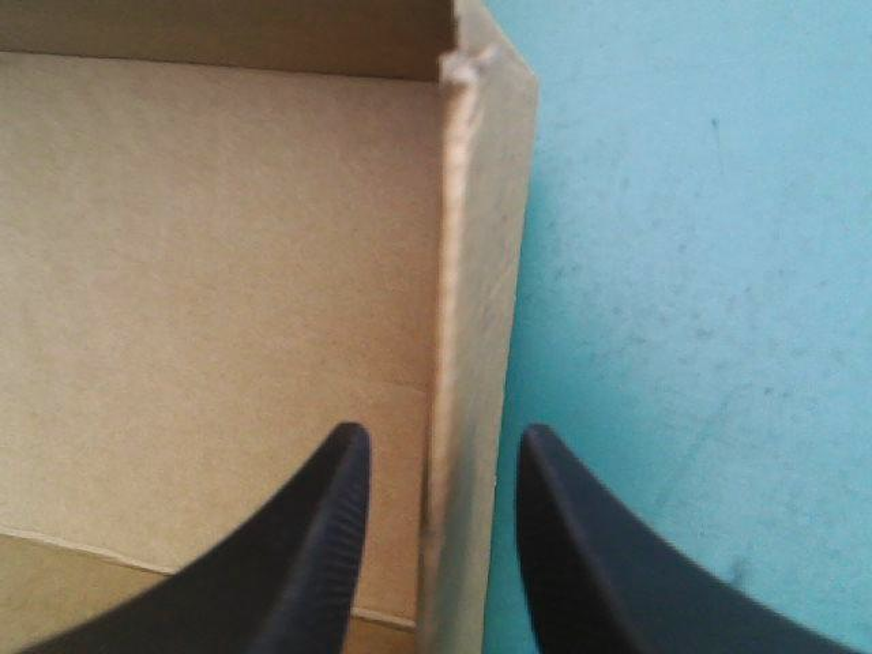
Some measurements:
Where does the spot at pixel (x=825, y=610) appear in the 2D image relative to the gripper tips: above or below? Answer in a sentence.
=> In the 2D image, the spot at pixel (x=825, y=610) is below the gripper tips.
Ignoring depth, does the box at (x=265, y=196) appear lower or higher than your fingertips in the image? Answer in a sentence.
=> The box at (x=265, y=196) is higher in the image.
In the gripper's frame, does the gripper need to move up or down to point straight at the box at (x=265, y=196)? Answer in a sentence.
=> Shift up.
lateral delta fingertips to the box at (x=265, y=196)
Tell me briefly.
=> About 0.060 meters left, I think.
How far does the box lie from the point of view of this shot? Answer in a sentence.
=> I'd estimate 0.232 meters.
